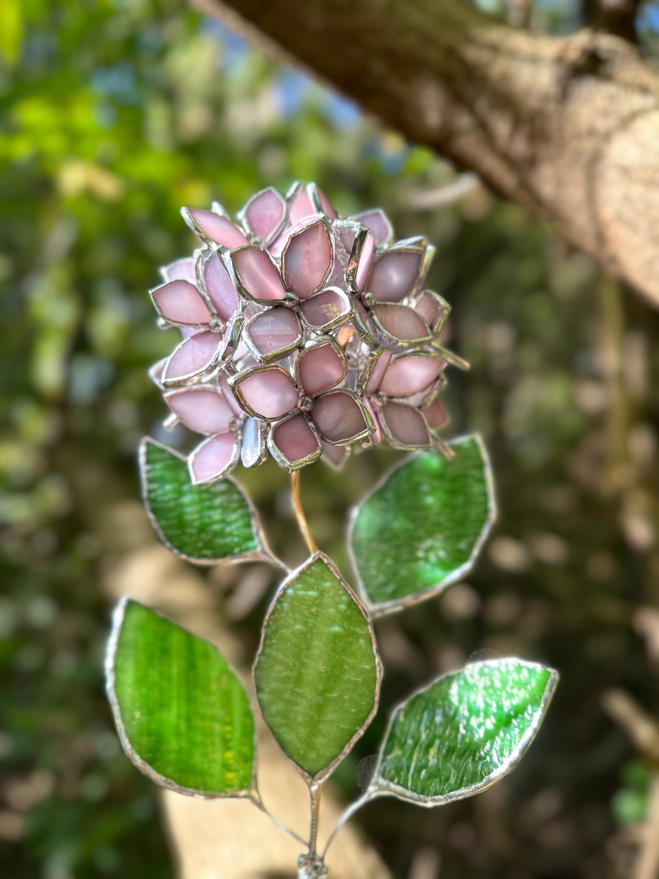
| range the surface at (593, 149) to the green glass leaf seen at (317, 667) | 9.5 in |
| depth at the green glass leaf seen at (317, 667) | 14.8 in |
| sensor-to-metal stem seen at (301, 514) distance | 16.1 in |
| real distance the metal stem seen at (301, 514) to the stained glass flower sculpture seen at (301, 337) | 3.0 in |
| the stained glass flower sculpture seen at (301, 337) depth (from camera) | 14.4 in |
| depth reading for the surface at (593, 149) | 18.2 in |
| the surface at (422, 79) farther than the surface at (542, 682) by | 6.1 in |
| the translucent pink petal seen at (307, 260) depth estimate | 14.3 in |
